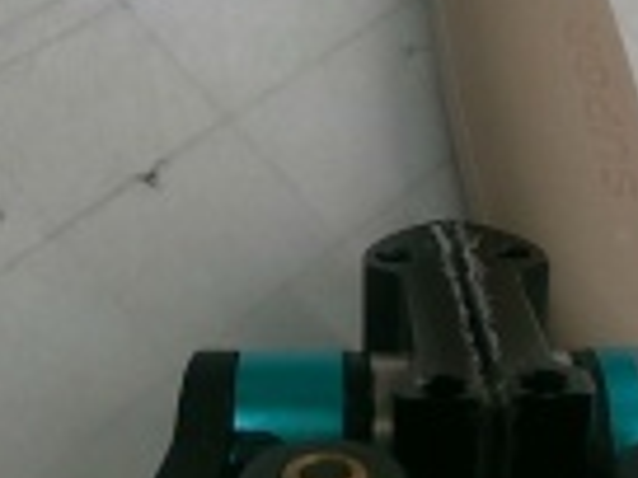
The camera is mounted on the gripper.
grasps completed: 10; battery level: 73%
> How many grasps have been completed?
10 grasps
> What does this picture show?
It shows a black and teal gripper over a light tiled floor beside a tan, cardboard-like surface.
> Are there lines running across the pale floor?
Yes, thin darker lines cross the floor.
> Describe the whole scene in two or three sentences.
A black gripper with teal parts reaches in from the bottom of the view, above a pale tiled floor. A tan, cardboard-like surface with faint reddish lettering runs along the right side. The image is quite blurry, and a small dark mark is visible on the floor to the left.
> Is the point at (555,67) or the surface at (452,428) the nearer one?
the surface at (452,428)
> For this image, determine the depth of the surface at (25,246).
4.2 inches
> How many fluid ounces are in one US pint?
One US pint contains 16 US fluid ounces.
